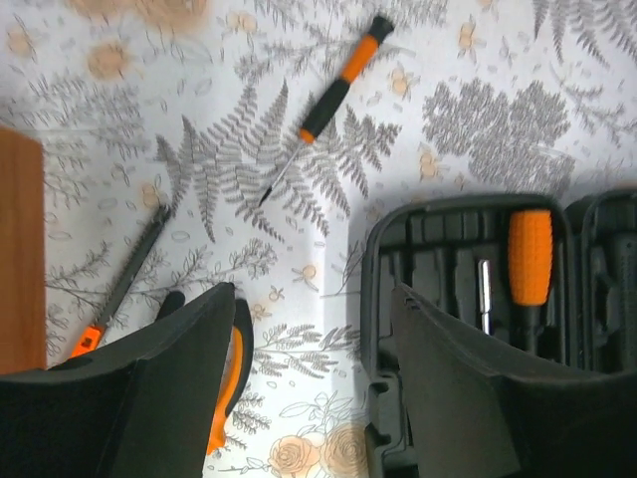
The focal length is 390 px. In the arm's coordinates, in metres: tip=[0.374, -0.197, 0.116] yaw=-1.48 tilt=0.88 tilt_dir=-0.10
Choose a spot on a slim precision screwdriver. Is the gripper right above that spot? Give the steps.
Slim precision screwdriver: at (323, 110)
Spot straight below the gripper: (278, 271)
Error right in the picture: about 0.026 m
Error up in the picture: about 0.101 m
Picture right, in the arm's axes = (cos(yaw), sin(yaw)) = (cos(-1.48), sin(-1.48)) = (0.091, -0.996)
Picture up, in the arm's axes = (-sin(yaw), cos(yaw)) = (0.996, 0.091)
Move = error right * picture right + error up * picture up = 0.026 * (0.091, -0.996) + 0.101 * (0.996, 0.091) = (0.103, -0.017) m
Goal = tip + move = (0.374, -0.197) + (0.103, -0.017) = (0.477, -0.214) m
Distance to move = sqrt(0.103^2 + (-0.017)^2) = 0.104 m
Lined up (within 0.02 m)? 0.104 >= 0.02, so no
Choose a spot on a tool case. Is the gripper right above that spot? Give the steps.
Tool case: at (428, 246)
Spot straight below the gripper: (278, 271)
Error right in the picture: about 0.095 m
Error up in the picture: about 0.015 m
Picture right, in the arm's axes = (cos(yaw), sin(yaw)) = (cos(-1.48), sin(-1.48)) = (0.091, -0.996)
Picture up, in the arm's axes = (-sin(yaw), cos(yaw)) = (0.996, 0.091)
Move = error right * picture right + error up * picture up = 0.095 * (0.091, -0.996) + 0.015 * (0.996, 0.091) = (0.024, -0.093) m
Goal = tip + move = (0.374, -0.197) + (0.024, -0.093) = (0.398, -0.290) m
Distance to move = sqrt(0.024^2 + (-0.093)^2) = 0.096 m
Lined up (within 0.02 m)? 0.096 >= 0.02, so no
